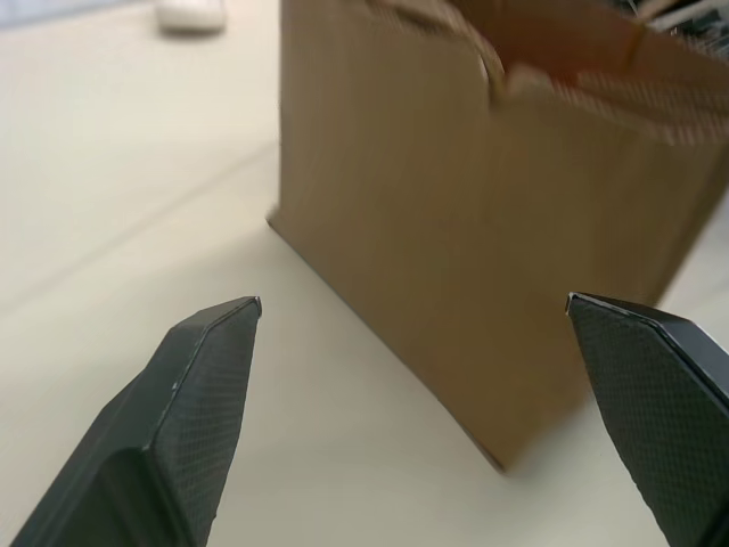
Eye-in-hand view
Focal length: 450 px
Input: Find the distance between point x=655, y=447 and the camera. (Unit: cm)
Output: 7.1 cm
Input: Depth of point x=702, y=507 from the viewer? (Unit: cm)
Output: 6.1 cm
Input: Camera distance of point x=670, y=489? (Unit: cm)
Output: 6.7 cm
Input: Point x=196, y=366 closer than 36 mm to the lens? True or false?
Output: False
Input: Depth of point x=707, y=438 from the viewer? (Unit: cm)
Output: 6.0 cm
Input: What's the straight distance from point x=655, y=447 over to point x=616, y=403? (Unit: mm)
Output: 11 mm
